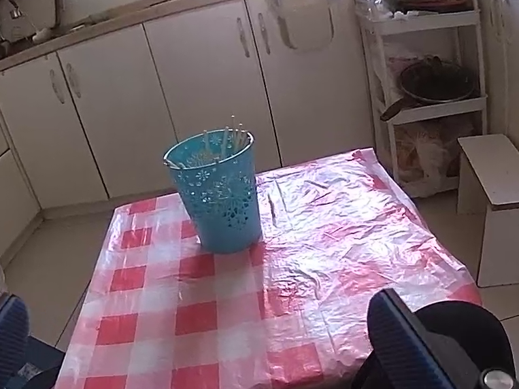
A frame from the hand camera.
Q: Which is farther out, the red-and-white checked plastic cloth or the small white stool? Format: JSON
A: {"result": "small white stool"}
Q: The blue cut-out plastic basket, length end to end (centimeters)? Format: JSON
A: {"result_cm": 19.3}
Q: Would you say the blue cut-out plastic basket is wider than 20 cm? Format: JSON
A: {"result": false}
